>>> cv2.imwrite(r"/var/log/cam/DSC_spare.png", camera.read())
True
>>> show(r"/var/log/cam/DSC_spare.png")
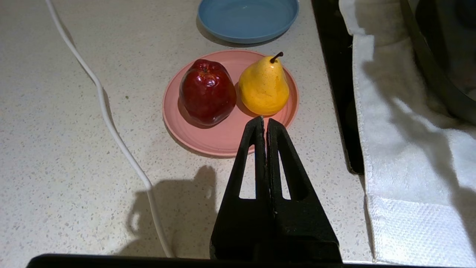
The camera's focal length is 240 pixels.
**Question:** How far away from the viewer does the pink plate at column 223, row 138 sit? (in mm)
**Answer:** The distance between the camera and the pink plate at column 223, row 138 comes out to 329 millimeters.

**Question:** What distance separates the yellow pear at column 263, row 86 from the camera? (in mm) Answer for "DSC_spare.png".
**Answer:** The yellow pear at column 263, row 86 appears at a camera distance of 297 millimeters.

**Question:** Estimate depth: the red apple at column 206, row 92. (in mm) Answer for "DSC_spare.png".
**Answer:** The depth of the red apple at column 206, row 92 is 282 millimeters.

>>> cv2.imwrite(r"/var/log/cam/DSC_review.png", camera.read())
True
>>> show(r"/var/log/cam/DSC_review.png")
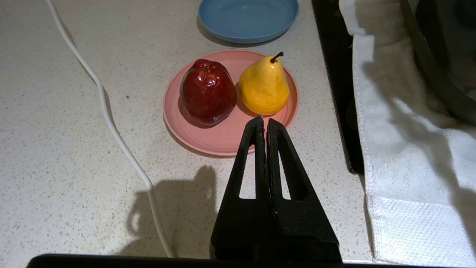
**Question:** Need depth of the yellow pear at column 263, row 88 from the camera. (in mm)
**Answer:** The scene depth at the yellow pear at column 263, row 88 is 298 millimeters.

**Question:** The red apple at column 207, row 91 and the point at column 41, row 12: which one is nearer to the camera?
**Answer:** In the depth comparison of the red apple at column 207, row 91 and the point at column 41, row 12, the closer one is the red apple at column 207, row 91.

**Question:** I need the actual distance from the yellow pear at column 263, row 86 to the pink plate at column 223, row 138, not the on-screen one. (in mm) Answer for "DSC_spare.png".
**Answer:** The direct distance between the yellow pear at column 263, row 86 and the pink plate at column 223, row 138 works out to 88 millimeters.

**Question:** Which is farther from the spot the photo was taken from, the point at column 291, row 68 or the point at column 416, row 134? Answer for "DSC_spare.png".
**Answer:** In terms of distance to the camera, between the point at column 291, row 68 and the point at column 416, row 134 the larger belongs to the point at column 291, row 68.

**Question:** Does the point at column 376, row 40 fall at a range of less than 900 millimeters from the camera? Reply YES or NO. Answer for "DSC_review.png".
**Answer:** YES

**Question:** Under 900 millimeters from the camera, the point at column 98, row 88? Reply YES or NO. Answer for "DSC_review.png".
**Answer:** YES

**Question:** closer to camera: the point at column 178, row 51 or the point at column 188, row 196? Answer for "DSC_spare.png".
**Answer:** Of the point at column 178, row 51 and the point at column 188, row 196, the camera is closer to the point at column 188, row 196.

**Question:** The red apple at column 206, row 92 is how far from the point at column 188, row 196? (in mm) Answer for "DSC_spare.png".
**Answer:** The distance of the point at column 188, row 196 from the red apple at column 206, row 92 is about 127 millimeters.

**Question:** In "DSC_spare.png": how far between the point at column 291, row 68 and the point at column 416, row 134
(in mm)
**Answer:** distance from the point at column 291, row 68 to the point at column 416, row 134 is roughly 206 millimeters

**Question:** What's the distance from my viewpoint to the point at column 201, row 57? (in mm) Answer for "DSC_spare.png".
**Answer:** The scene depth at the point at column 201, row 57 is 388 millimeters.

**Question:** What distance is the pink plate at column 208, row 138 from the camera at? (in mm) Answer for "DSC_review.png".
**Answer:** The distance from the camera to the pink plate at column 208, row 138 is 331 millimeters.

